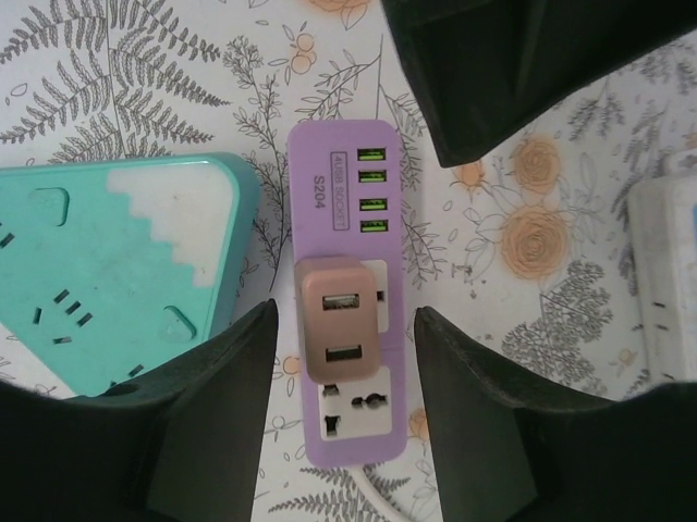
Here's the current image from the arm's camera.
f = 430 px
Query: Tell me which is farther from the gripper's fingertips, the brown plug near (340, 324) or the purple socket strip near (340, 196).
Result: the purple socket strip
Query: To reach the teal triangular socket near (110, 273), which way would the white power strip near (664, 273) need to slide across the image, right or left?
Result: left
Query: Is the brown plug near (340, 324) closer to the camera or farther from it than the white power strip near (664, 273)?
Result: closer
